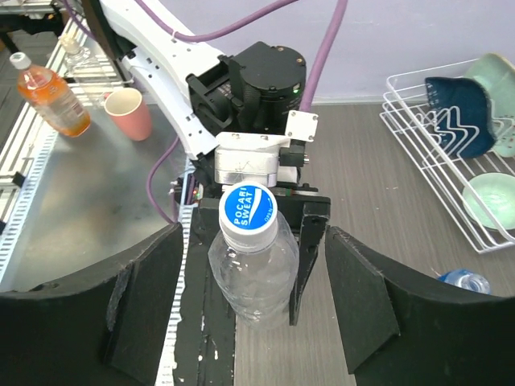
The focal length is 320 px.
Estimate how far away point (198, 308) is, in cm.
57.1
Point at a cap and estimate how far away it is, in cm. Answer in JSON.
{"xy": [70, 44], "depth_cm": 67.9}
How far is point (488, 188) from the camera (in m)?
0.581
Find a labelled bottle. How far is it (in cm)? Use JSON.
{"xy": [253, 253], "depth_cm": 17.6}
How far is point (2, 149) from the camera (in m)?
0.856
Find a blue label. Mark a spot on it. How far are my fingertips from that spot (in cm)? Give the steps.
Where the fingertips would meet: pixel (252, 230), depth ≈ 14.9 cm
Blue label: pixel (249, 204), depth ≈ 15.7 cm
Forward = object depth - fingertip depth = 15.7 - 14.9 = 0.8 cm
Right of the fingertips ≈ -0.2 cm
Down from the fingertips ≈ -1.2 cm
Distance = √(forward² + right² + down²) = √(0.8² + (-0.2)² + (-1.2)²) = 1.5 cm
